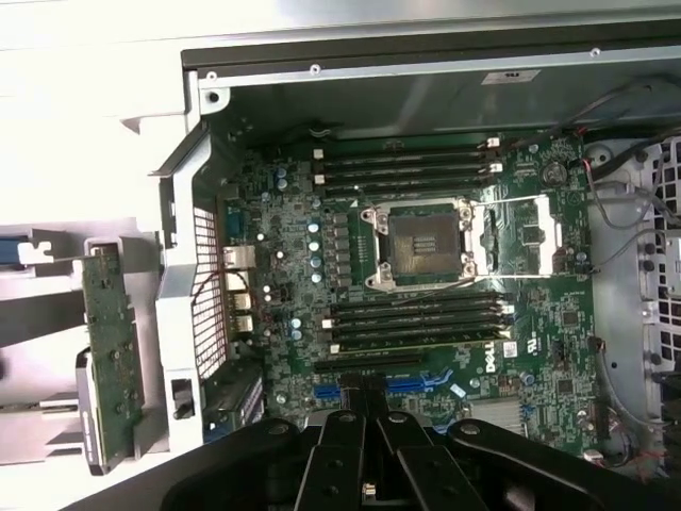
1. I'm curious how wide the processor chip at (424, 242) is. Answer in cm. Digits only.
5.7
